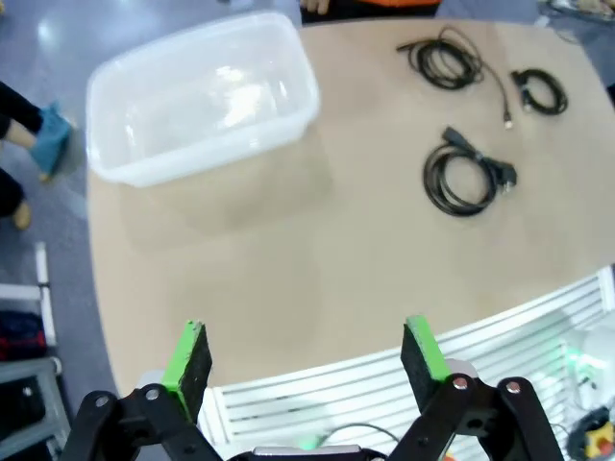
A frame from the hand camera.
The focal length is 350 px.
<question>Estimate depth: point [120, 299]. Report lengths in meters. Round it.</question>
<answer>The camera is 0.50 meters from point [120, 299].</answer>
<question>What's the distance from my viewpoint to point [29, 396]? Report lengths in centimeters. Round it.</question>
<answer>Its depth is about 104 centimeters.</answer>
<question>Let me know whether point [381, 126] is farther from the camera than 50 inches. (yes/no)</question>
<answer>no</answer>
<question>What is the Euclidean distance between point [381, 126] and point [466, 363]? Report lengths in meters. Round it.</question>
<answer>I get 0.51 meters.</answer>
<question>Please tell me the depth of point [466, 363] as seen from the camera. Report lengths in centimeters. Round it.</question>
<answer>Its depth is about 11 centimeters.</answer>
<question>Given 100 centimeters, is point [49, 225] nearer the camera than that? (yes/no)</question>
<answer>no</answer>
